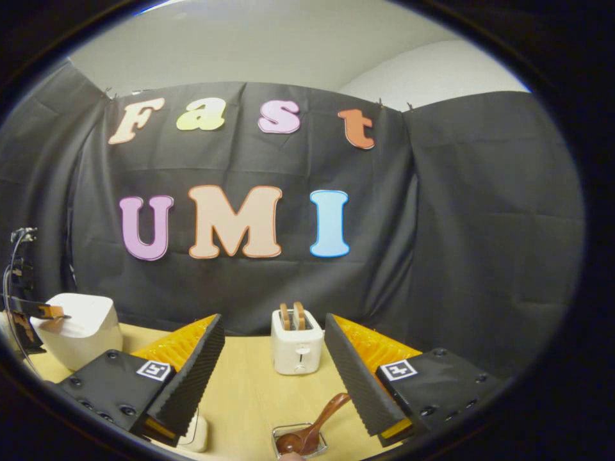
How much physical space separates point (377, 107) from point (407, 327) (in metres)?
1.37

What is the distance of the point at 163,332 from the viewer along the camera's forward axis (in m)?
0.53

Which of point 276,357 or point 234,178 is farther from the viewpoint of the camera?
point 234,178

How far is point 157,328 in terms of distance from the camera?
2.071 feet

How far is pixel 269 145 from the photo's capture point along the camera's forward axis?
800 millimetres

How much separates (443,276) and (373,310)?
0.37m

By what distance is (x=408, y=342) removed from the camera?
31.63 inches

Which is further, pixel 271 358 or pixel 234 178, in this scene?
pixel 234 178

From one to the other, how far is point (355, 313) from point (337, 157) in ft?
2.61

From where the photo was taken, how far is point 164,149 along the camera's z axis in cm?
67.2

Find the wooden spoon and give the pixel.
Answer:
[315,425]

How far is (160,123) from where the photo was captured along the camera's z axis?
0.66m

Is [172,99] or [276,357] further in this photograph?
[172,99]

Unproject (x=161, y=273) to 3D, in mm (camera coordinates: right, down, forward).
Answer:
(-585, 197, 663)

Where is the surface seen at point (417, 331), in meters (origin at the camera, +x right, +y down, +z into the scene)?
(0.559, 0.545, 0.782)

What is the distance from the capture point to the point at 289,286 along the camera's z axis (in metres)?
0.80

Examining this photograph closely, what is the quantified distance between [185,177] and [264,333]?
0.82 m

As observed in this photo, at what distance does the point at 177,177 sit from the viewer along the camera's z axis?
68.9 centimetres
